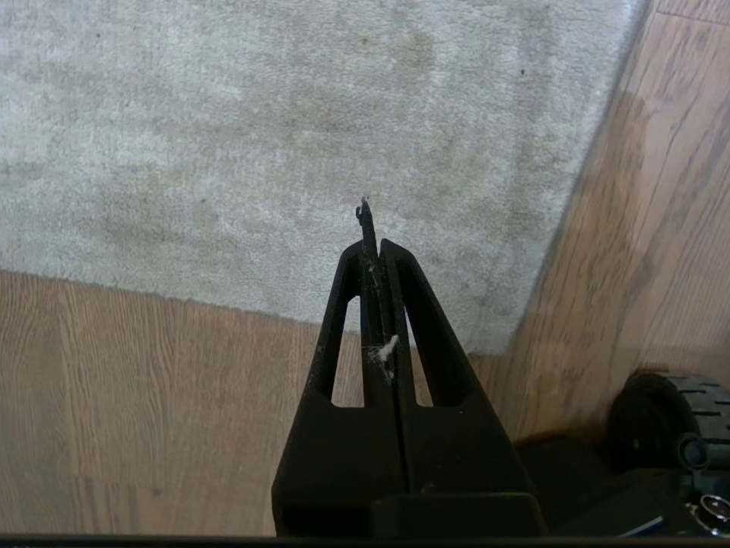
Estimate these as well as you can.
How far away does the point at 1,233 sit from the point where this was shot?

about 478 mm

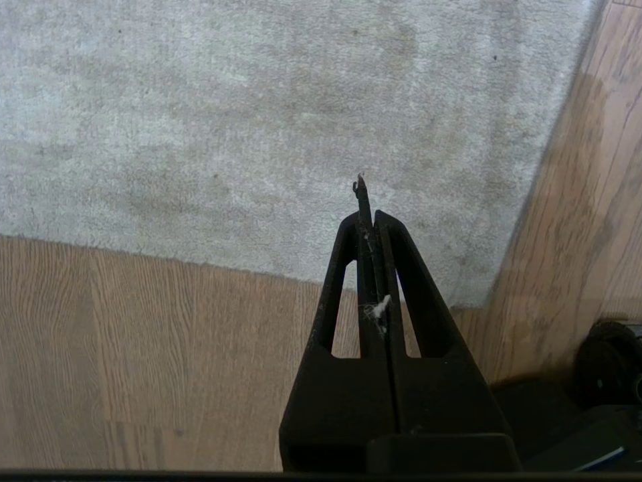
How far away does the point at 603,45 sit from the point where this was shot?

about 414 mm

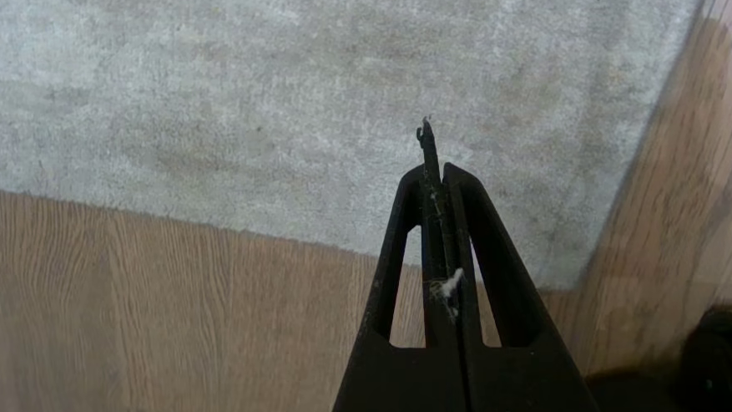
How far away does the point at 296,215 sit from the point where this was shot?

about 534 mm

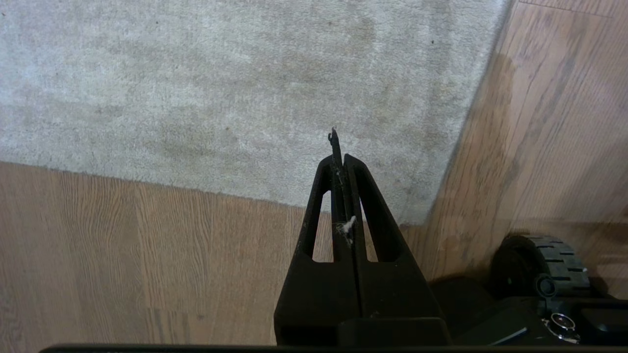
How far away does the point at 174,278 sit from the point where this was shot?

about 607 mm

